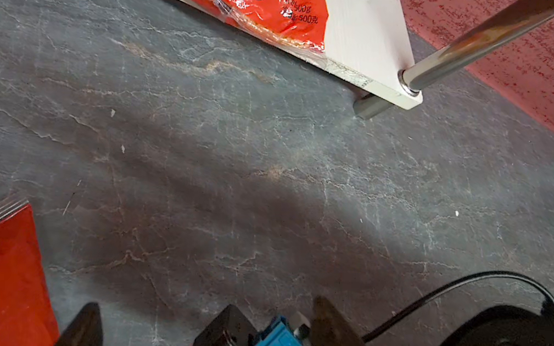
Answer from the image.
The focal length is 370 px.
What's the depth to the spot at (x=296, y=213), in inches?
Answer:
Roughly 14.1 in from the viewpoint.
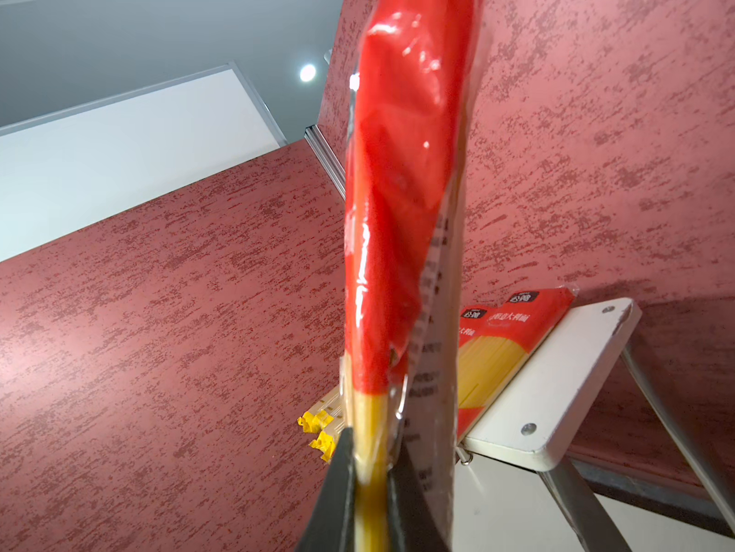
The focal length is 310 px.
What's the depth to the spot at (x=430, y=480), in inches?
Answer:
Roughly 3.3 in from the viewpoint.
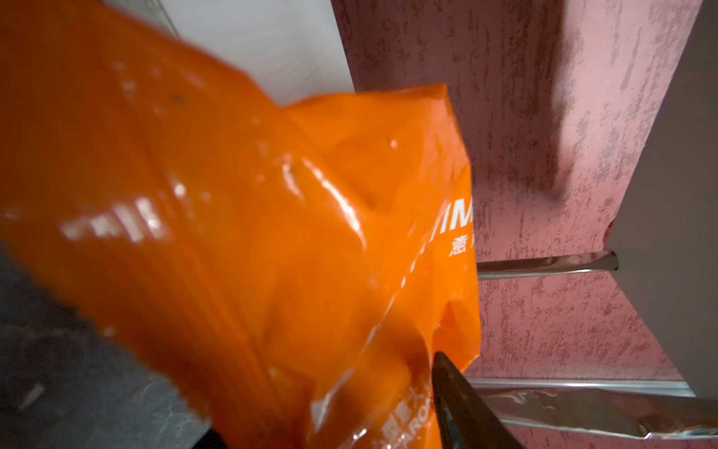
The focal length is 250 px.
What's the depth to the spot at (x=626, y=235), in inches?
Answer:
Roughly 11.6 in from the viewpoint.
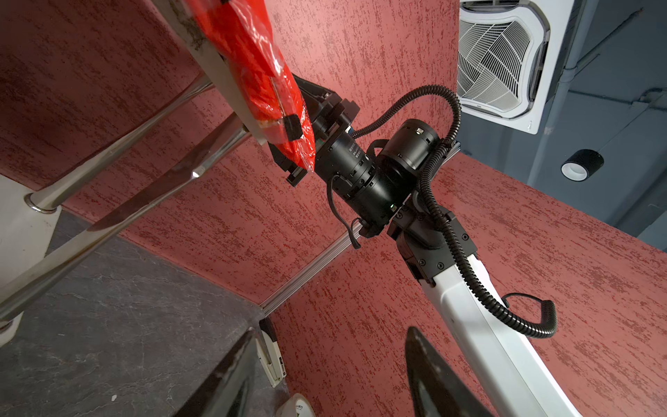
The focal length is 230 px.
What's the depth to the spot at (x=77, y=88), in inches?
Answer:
Roughly 14.0 in from the viewpoint.
